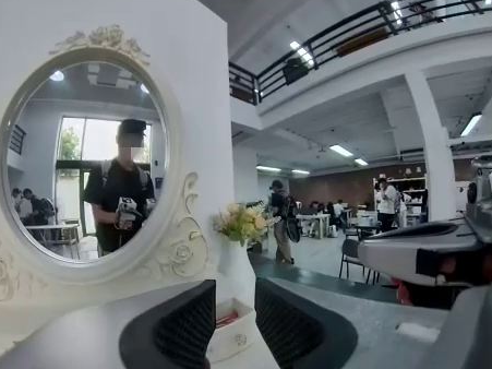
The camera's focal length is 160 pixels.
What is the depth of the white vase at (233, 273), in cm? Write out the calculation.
Physical size ≈ 9.3 cm
Edges: (224, 277), (252, 268)
Size in pixels = √((252 − 224)² + (277 − 268)²) = 29 px
Distance from the camera = focal length × physical size ÷ size in pixels = 160 × 9.3 ÷ 29 = 51.3 cm
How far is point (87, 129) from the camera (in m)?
0.33
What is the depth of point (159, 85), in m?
0.40
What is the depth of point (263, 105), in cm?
270.0
